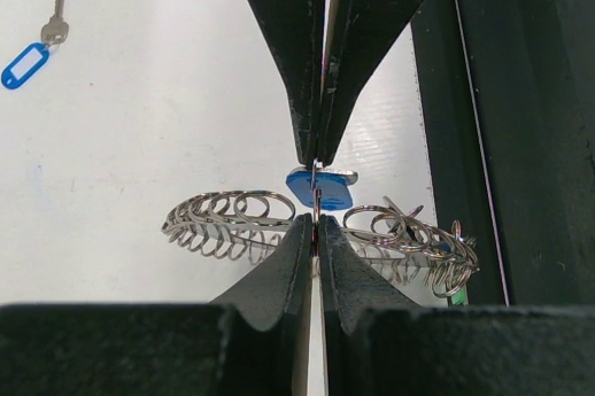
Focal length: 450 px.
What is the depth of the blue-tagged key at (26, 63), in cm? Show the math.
True size ≈ 4.8 cm
Opposite edges: (4, 86), (45, 45)
Size in the image = √((45 - 4)² + (86 - 45)²) = 58 px
Distance from the camera = focal length · true size / size in the image = 450 · 4.8 / 58 = 37.2 cm
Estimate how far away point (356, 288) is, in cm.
8.7
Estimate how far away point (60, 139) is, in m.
0.357
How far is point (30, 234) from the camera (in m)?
0.339
